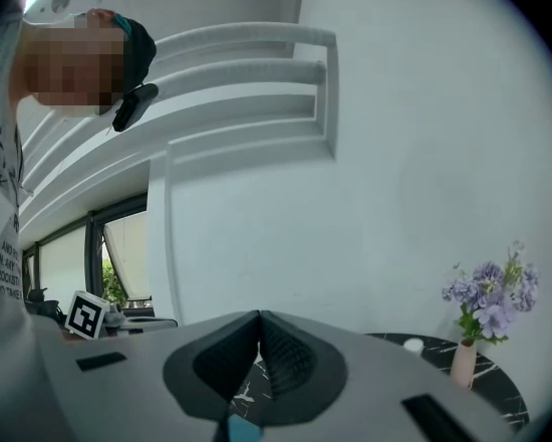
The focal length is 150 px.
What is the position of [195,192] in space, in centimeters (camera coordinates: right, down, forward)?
(-40.3, -15.1, 69.5)

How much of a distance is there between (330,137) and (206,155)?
73.2 cm

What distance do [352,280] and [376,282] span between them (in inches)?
4.82

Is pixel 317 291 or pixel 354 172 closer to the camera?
pixel 317 291

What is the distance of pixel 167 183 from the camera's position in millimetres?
661

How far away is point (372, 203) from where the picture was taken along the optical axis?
630mm

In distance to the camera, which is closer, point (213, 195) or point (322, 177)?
point (213, 195)

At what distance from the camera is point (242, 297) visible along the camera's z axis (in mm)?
594

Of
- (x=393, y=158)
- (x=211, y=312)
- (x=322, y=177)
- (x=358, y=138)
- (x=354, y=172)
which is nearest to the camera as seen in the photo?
(x=393, y=158)

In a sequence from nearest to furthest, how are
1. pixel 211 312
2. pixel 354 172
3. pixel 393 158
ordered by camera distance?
pixel 393 158
pixel 211 312
pixel 354 172

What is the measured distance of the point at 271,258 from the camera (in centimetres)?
65.8

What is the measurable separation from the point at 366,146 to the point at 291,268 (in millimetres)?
641

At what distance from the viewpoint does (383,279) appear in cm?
59.1

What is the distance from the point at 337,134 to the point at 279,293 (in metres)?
0.888

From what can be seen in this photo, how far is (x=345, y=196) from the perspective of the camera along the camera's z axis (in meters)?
0.802

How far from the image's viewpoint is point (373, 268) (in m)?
0.659

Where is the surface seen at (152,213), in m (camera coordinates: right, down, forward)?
(-0.592, -0.048, 0.591)

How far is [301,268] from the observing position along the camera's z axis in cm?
66.3

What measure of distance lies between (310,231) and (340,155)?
1.554ft

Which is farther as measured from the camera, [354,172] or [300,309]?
[354,172]

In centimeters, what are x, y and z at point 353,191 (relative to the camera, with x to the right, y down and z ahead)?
(41.6, -16.2, 76.9)

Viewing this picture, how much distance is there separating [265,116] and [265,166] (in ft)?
1.369

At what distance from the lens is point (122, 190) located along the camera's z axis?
75.4 centimetres
